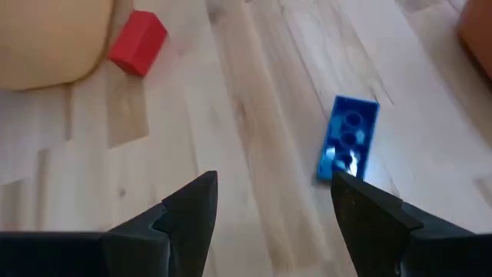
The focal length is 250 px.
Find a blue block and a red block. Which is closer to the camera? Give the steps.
Blue block: pixel (354, 111), depth ≈ 18.7 cm
Red block: pixel (134, 51), depth ≈ 24.8 cm
Comparison: 18.7 < 24.8
Answer: blue block
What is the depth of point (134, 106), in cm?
26.2
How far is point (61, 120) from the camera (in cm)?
27.9
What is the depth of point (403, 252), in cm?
6.2
